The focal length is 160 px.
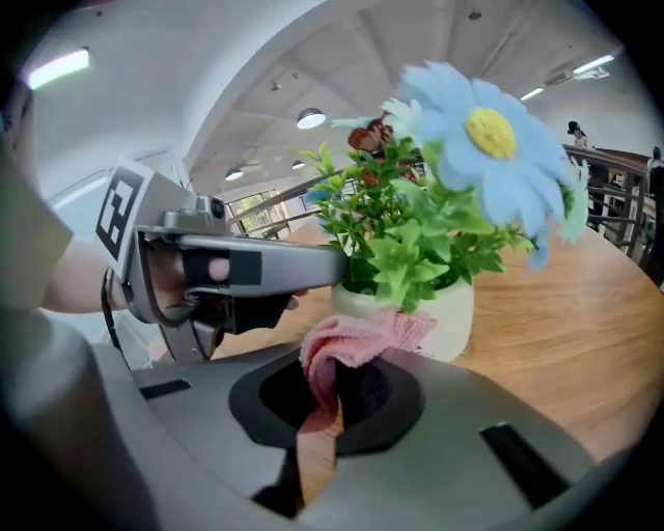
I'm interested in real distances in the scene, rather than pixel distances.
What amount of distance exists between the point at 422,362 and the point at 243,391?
0.081 m

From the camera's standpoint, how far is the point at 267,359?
0.069 metres

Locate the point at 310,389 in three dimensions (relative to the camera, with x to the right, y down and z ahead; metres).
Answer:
(-0.014, 0.077, 0.079)

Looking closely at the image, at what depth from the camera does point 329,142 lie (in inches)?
183.88

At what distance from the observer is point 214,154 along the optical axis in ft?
10.592

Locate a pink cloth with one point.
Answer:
(358, 337)

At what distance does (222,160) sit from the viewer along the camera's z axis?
142.96 inches

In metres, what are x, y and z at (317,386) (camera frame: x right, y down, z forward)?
(-0.009, 0.074, 0.080)

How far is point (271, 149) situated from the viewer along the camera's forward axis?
436.2cm

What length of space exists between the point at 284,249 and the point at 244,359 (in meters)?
0.062

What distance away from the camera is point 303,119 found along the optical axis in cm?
195.6

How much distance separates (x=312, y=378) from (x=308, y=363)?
1.2cm

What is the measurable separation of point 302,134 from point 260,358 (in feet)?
19.325

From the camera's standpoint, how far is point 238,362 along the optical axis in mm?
62

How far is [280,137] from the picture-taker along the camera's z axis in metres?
3.981
